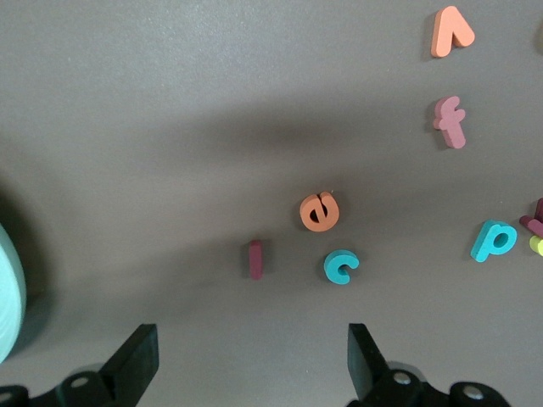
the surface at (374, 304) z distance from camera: 25.6 cm
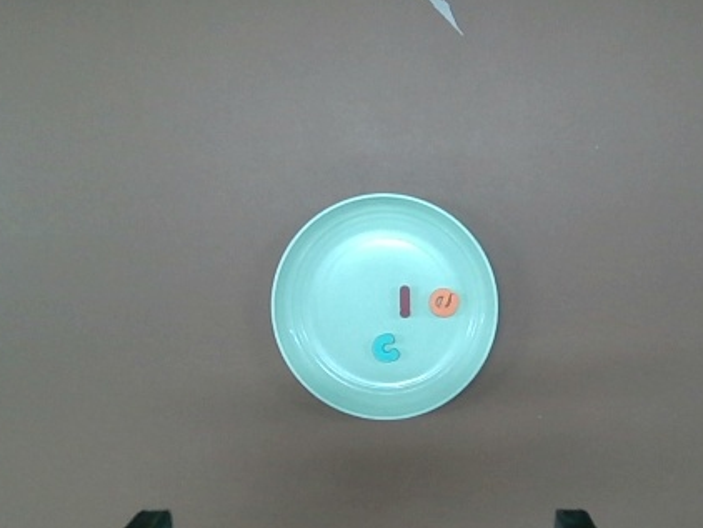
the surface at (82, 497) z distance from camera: 61.9 cm
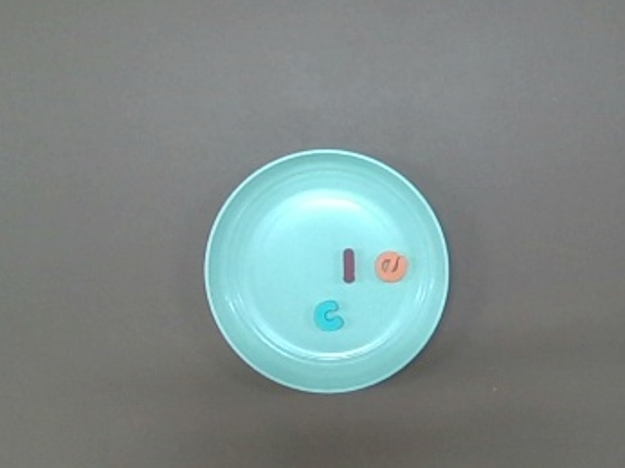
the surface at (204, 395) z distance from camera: 60.0 cm
